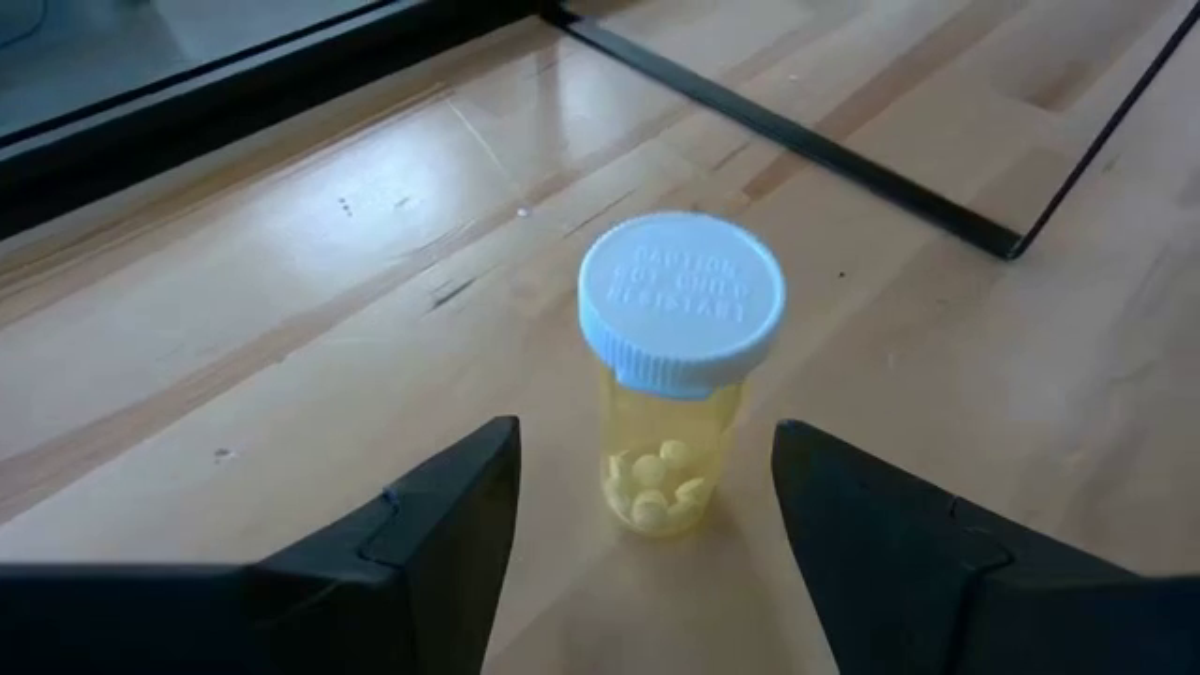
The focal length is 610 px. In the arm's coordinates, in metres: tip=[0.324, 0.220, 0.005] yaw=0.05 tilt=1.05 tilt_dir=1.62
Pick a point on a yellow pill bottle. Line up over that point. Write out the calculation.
Yellow pill bottle: at (675, 377)
Spot straight below the gripper: (660, 448)
Error right in the picture ≈ 0.001 m
Error up in the picture ≈ -0.006 m (as if seen from straight overhead; perspective puts the point's pixel above the landing spot)
Picture right, in the arm's axes = (cos(yaw), sin(yaw)) = (cos(0.05), sin(0.05)) = (0.999, 0.050)
Picture up, in the arm's axes = (-sin(yaw), cos(yaw)) = (-0.050, 0.999)
Move = error right × picture right + error up × picture up = 0.001 × (0.999, 0.050) + (-0.006) × (-0.050, 0.999) = (0.001, -0.006) m
New position = tip + move = (0.324, 0.220) + (0.001, -0.006) = (0.325, 0.214) m
Distance to move = √(0.001² + (-0.006)²) = 0.006 m
Lined up already (within 0.02 m)? 0.006 < 0.02, so yes
